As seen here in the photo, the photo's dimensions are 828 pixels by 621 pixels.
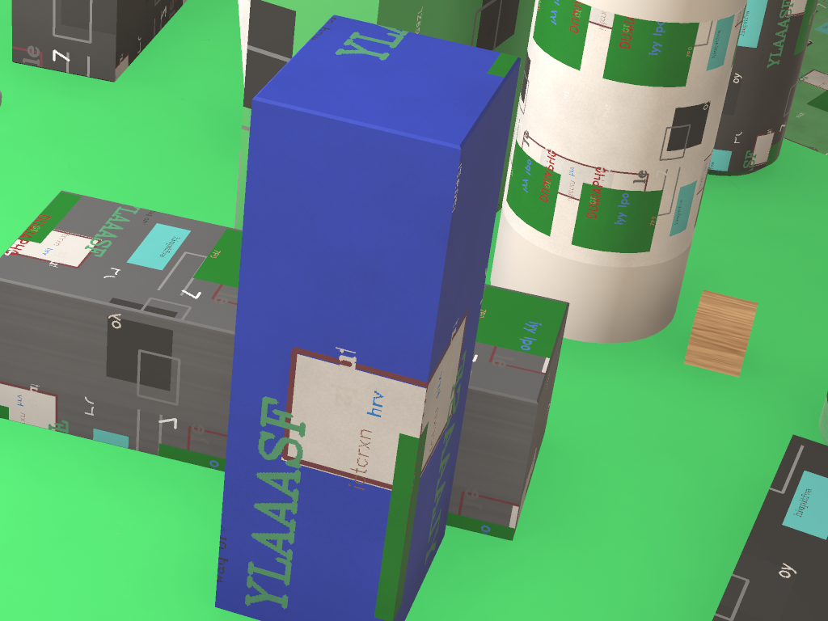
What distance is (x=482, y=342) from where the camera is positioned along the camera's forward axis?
0.652 m

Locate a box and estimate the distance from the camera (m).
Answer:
(357, 318), 0.531 m

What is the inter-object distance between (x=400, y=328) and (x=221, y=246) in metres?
0.180

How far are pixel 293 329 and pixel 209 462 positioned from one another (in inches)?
5.82

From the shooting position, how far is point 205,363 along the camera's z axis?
64.8 centimetres

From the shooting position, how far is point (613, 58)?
712 millimetres

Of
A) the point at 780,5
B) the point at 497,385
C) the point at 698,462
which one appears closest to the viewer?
the point at 497,385

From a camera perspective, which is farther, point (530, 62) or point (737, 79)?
point (737, 79)

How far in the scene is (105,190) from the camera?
0.849 meters

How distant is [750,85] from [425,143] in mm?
451

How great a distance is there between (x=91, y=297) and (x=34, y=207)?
19.5cm

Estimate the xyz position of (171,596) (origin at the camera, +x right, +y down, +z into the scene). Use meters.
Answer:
(-0.085, 0.100, 0.610)

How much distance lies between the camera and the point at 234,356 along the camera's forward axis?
0.552 metres

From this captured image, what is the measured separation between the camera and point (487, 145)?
1.750 feet

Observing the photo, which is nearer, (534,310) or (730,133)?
(534,310)

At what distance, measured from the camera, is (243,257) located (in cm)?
53.2

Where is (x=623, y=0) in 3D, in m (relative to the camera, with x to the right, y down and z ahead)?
(0.084, -0.124, 0.699)

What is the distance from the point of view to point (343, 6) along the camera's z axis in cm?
66.9
